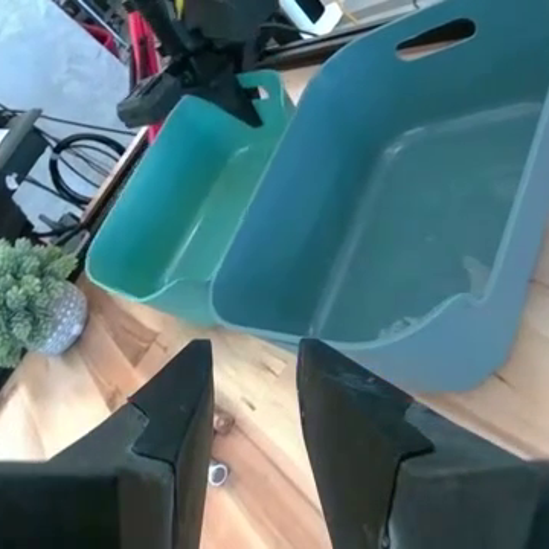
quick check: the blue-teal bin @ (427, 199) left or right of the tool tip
Right.
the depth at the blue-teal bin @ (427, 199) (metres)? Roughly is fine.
0.31 metres.
